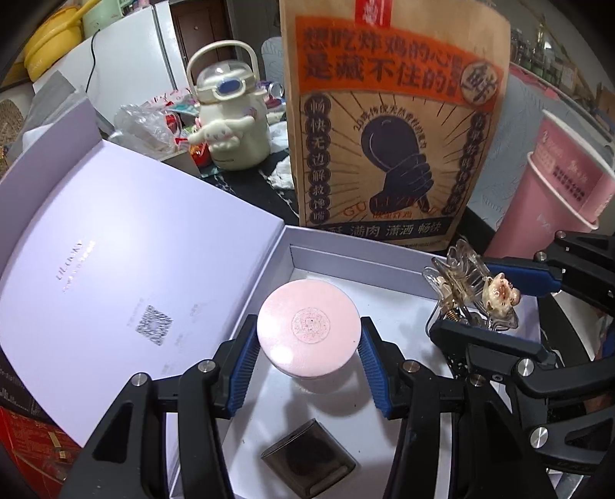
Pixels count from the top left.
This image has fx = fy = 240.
Measured point to point, the cream kettle-shaped bottle at (230,115) and the tall brown paper bag at (396,127) are 213 mm apart.
The width across the round pink jar works out to 48 mm.
The distance from the camera to the round pink jar is 102 mm.
A string stretched from the open white box at (346,265) to the dark square case at (307,459) would measure 147 mm.
